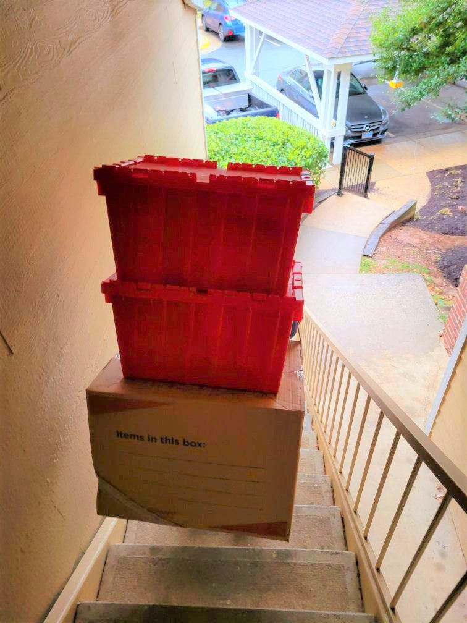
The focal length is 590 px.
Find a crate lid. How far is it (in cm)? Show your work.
Pixel: (204, 175)
Endpoints: (94, 172), (312, 183)
Size in pixels = sqrt((312 - 94)^2 + (183 - 172)^2) = 218 px
Real size: about 52.8 cm
Distance from the camera = focal length * real size / size in pixels = 590 * 52.8 / 218 = 142.9 cm
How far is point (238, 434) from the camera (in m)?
1.670
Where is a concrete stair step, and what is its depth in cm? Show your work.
Pixel: (231, 576)
Endpoints: (104, 573), (358, 584)
Size in pixels = sqrt((358 - 104)^2 + (584 - 573)^2) = 254 px
Real size: about 88.2 cm
Distance from the camera = focal length * real size / size in pixels = 590 * 88.2 / 254 = 204.9 cm
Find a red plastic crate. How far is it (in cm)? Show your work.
Pixel: (204, 221)
Endpoints: (109, 214), (298, 230)
Size in pixels = sqrt((298 - 109)^2 + (230 - 214)^2) = 190 px
Real size: about 47.3 cm
Distance from the camera = focal length * real size / size in pixels = 590 * 47.3 / 190 = 146.9 cm
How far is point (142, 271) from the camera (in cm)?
155.7
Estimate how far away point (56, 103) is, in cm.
163.1
